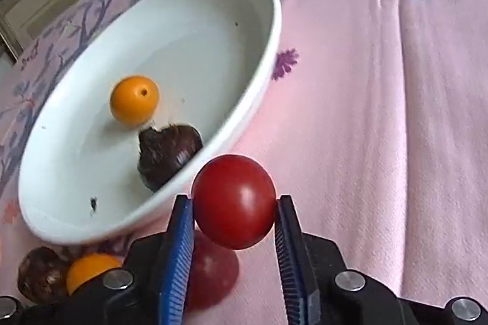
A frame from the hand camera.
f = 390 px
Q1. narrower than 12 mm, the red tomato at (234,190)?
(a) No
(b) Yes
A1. a

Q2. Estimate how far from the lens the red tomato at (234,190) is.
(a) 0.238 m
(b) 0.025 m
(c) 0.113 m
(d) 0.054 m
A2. c

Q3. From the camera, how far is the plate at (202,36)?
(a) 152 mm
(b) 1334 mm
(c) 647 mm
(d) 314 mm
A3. d

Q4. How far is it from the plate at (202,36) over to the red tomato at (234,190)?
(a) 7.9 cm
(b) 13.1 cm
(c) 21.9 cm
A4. c

